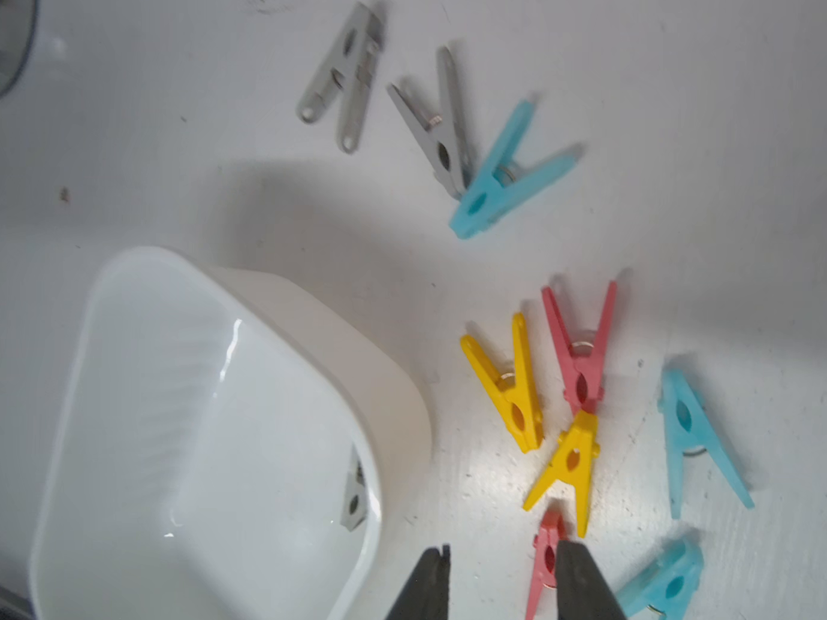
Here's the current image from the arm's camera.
Seen from the wrist camera, is moving the grey peg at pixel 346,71 toward the red clothespin at pixel 553,518 a move to the right or to the left?
right

Which vertical direction in the frame gets the teal-blue plastic clothespin at pixel 665,586 over to the grey peg?
up

To get to the grey peg in this view, which way must the teal clothespin at pixel 689,433 slide, left or right?
left

